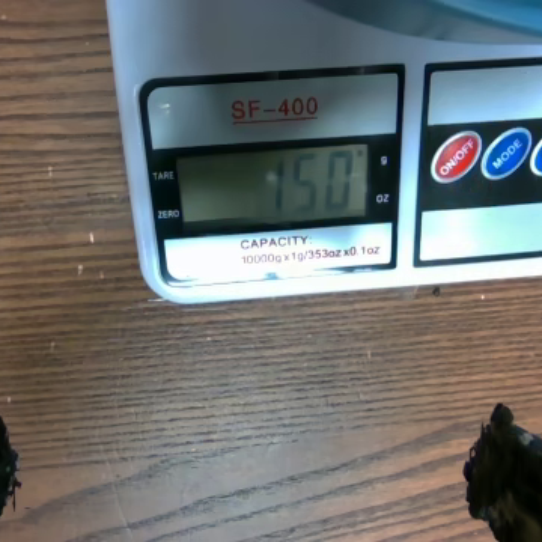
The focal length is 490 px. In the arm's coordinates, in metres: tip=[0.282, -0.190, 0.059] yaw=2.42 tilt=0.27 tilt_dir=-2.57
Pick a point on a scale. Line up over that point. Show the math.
Scale: pixel (360, 157)
Going straight down, the gripper lands at: (234, 334)
Error right in the image ≈ 0.034 m
Error up in the image ≈ 0.057 m
Image right, in the arm's axes = (cos(yaw), sin(yaw)) = (cos(2.42), sin(2.42)) = (-0.751, 0.661)
Image up, in the arm's axes = (-sin(yaw), cos(yaw)) = (-0.661, -0.751)
Move = error right · image right + error up · image up = 0.034 · (-0.751, 0.661) + 0.057 · (-0.661, -0.751) = (-0.063, -0.020) m
Goal = tip + move = (0.282, -0.190) + (-0.063, -0.020) = (0.219, -0.210) m
Length of the move = √((-0.063)² + (-0.020)²) = 0.066 m
Lined up to begin with (within 0.02 m)? 0.066 ≥ 0.02, so no
